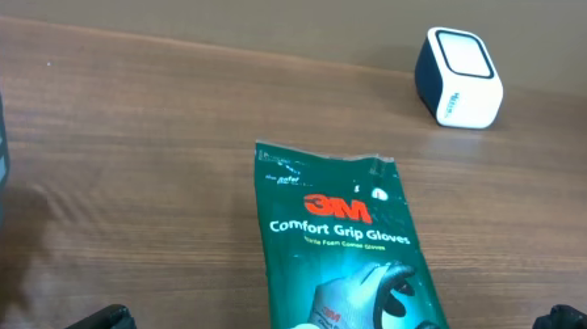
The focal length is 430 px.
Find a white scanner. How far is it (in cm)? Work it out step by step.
Location: (458, 77)
Opposite edges: (415, 78), (499, 78)
Size in pixels = 499 - 415 = 84 px
Real size ~ 11.1 cm
Depth = focal length * real size / size in pixels = 430 * 11.1 / 84 = 56.8 cm
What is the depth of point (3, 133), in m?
0.258
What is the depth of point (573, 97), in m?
0.751
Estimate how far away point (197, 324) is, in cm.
26.6
